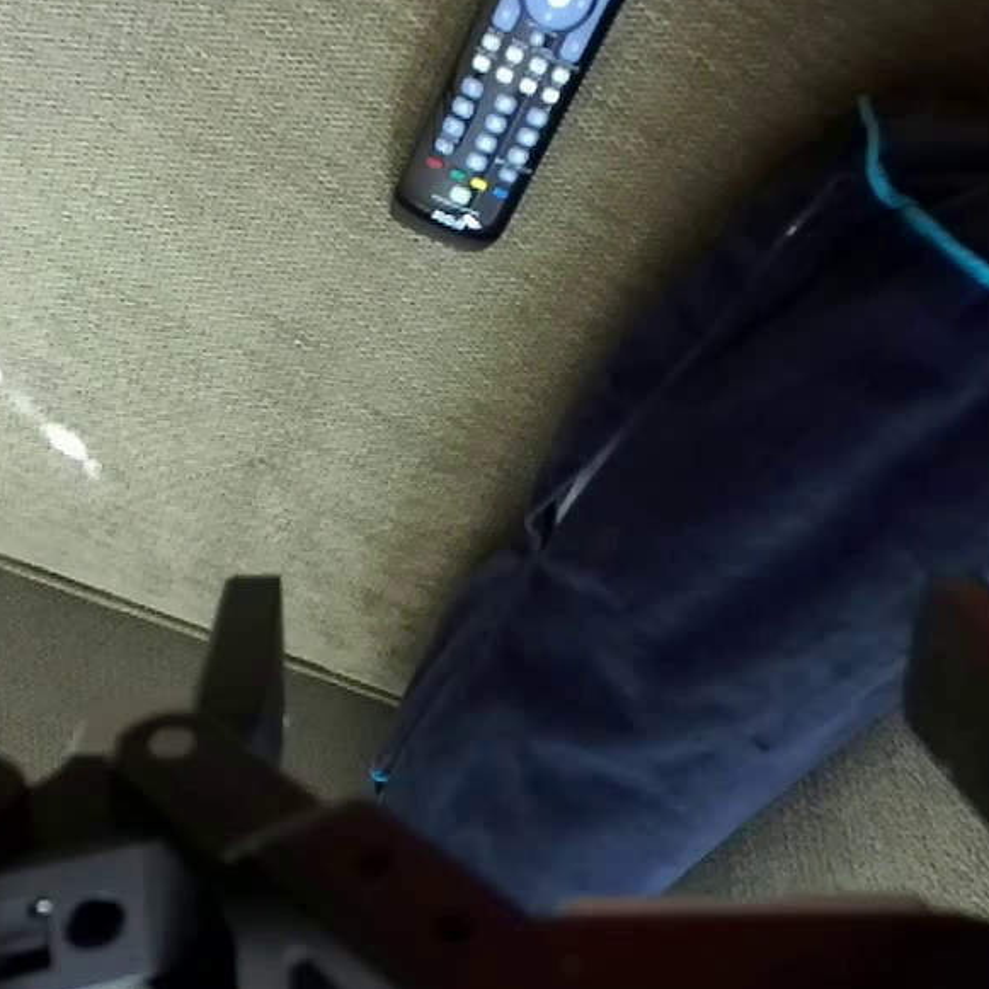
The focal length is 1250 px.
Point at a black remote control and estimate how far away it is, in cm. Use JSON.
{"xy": [554, 9], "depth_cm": 46.4}
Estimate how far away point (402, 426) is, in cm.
59.8
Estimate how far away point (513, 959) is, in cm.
8.2
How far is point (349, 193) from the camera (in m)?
0.537
